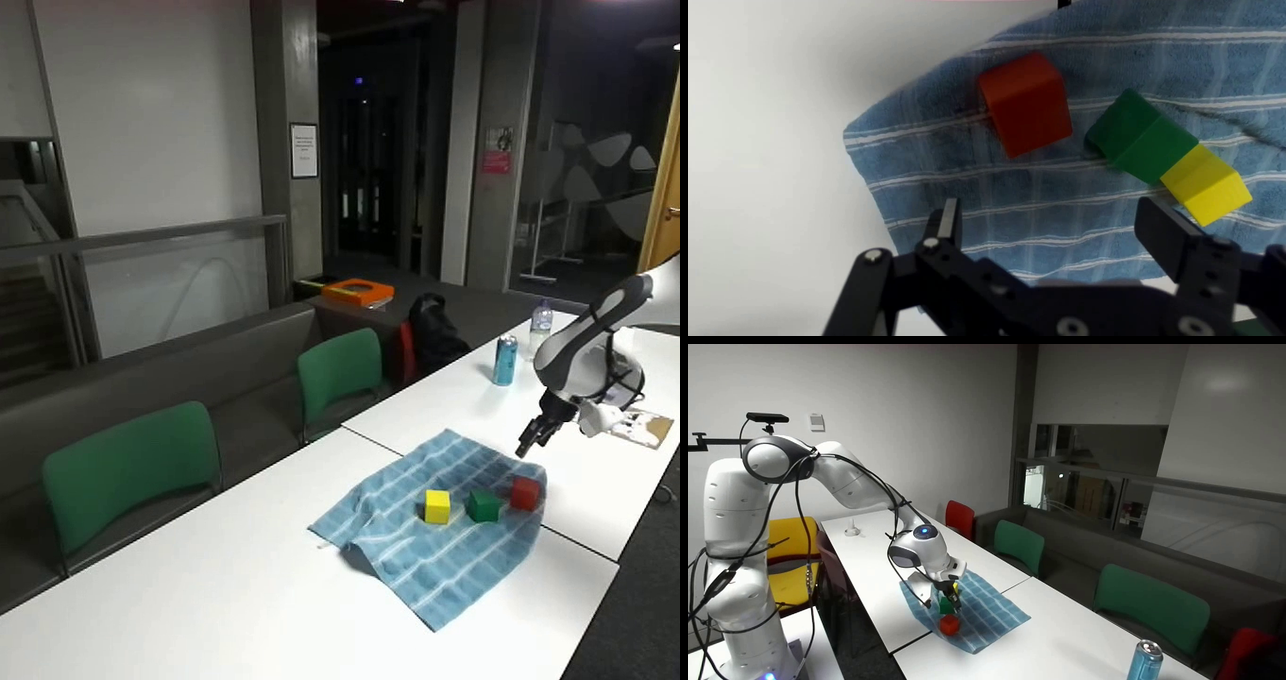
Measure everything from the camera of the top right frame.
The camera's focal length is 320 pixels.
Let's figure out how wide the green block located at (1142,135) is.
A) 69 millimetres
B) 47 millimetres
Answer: A
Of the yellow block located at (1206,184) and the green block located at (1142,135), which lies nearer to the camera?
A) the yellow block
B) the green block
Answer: B
